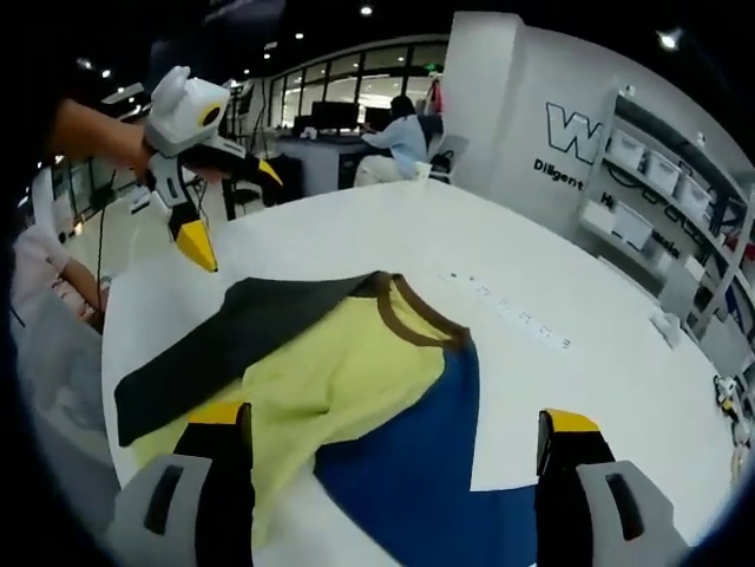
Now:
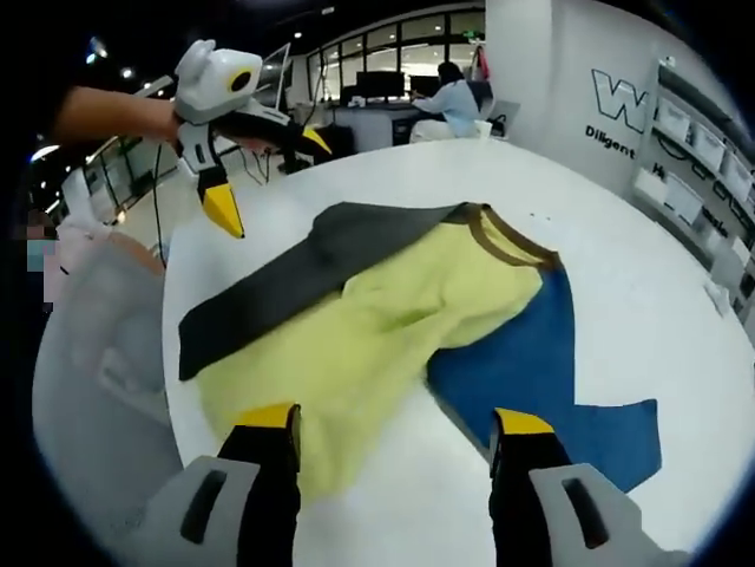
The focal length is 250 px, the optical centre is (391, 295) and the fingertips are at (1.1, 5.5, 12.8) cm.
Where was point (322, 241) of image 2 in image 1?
[232, 317]
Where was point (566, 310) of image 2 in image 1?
[471, 391]
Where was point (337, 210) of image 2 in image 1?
[246, 286]
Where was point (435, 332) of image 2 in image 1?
[317, 433]
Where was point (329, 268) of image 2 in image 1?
[235, 350]
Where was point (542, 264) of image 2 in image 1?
[449, 341]
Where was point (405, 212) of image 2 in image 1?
[313, 285]
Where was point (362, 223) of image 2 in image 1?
[268, 300]
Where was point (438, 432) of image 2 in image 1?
[328, 525]
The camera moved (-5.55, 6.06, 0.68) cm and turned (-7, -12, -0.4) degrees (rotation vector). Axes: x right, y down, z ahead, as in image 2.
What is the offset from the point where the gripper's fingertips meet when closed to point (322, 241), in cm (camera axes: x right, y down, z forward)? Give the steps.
In image 1: (232, 317)
Lens distortion: too large to triangulate
Depth by eye ≈ 29.6 cm
Right of the camera ≈ -8.5 cm
Down from the camera ≈ -6.7 cm
Offset = (right, down, depth) − fingertips = (-8.5, -6.7, 29.6) − (1.1, 5.5, 12.8) = (-9.6, -12.2, 16.8) cm
Would the fingertips close on that exact spot? no
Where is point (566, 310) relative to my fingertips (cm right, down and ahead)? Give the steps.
In image 1: (471, 391)
Lens distortion: too large to triangulate
Depth by eye ≈ 22.7 cm
Right of the camera ≈ 19.4 cm
Down from the camera ≈ 1.6 cm
Offset = (right, down, depth) − fingertips = (19.4, 1.6, 22.7) − (1.1, 5.5, 12.8) = (18.3, -3.9, 9.9) cm
Would the fingertips close on that exact spot? no
